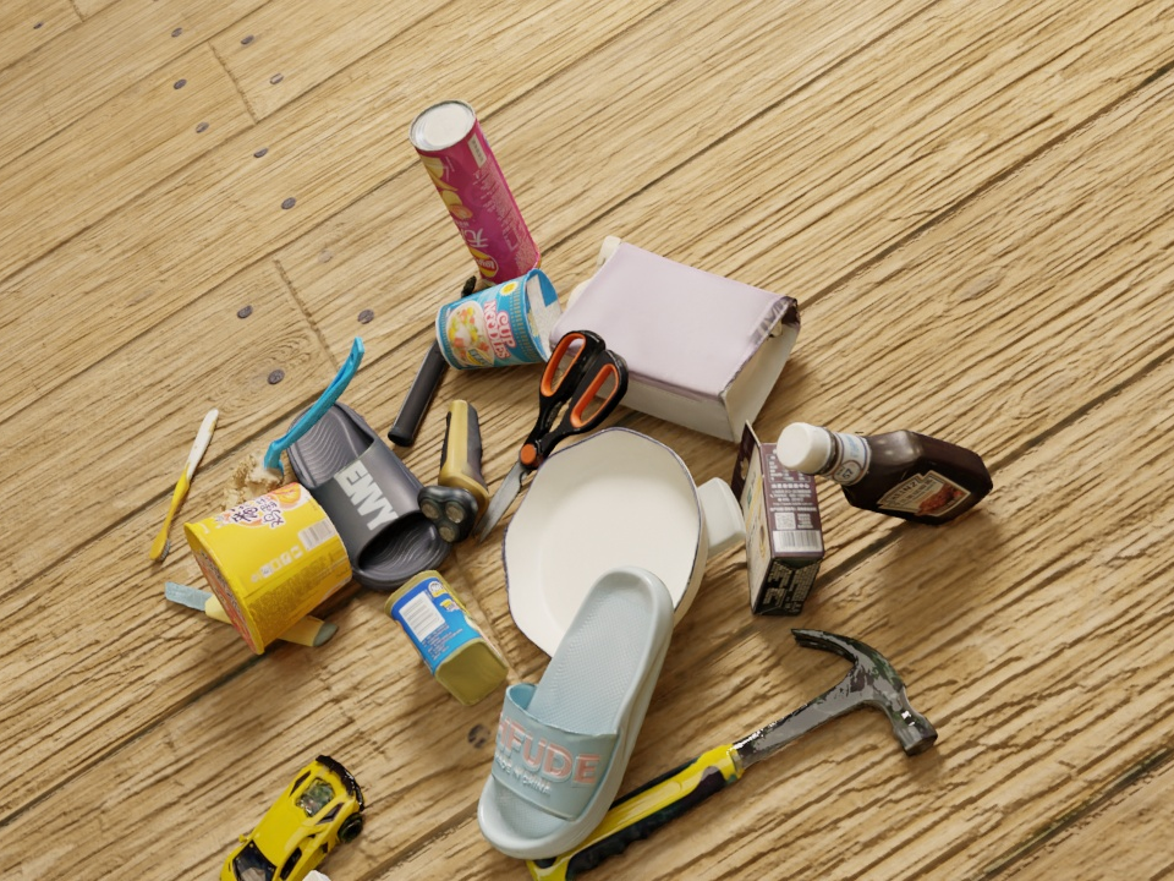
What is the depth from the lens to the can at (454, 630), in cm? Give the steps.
Edge pixels: (406, 581), (489, 694)
Actual size parallel to the image plane ≈ 12.0 cm
Size in pixels = sqrt((489 - 406)^2 + (694 - 581)^2) = 140 px
Focal length ≈ 1120 px
Distance from the camera = focal length * actual size / size in pixels = 1120 * 12.0 / 140 = 96.0 cm
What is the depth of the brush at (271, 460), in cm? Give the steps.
Edge pixels: (365, 350), (224, 505)
Actual size parallel to the image plane ≈ 20.7 cm
Size in pixels = sqrt((365 - 224)^2 + (505 - 350)^2) = 210 px
Distance from the camera = focal length * actual size / size in pixels = 1120 * 20.7 / 210 = 110.4 cm
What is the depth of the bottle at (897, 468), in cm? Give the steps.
Edge pixels: (777, 441), (990, 491)
Actual size parallel to the image plane ≈ 17.1 cm
Size in pixels = sqrt((990 - 777)^2 + (491 - 441)^2) = 219 px
Distance from the camera = focal length * actual size / size in pixels = 1120 * 17.1 / 219 = 87.5 cm
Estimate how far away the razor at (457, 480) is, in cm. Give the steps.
Edge pixels: (477, 415), (436, 531)
Actual size parallel to the image plane ≈ 11.8 cm
Size in pixels = sqrt((477 - 436)^2 + (531 - 415)^2) = 123 px
Distance from the camera = focal length * actual size / size in pixels = 1120 * 11.8 / 123 = 107.4 cm
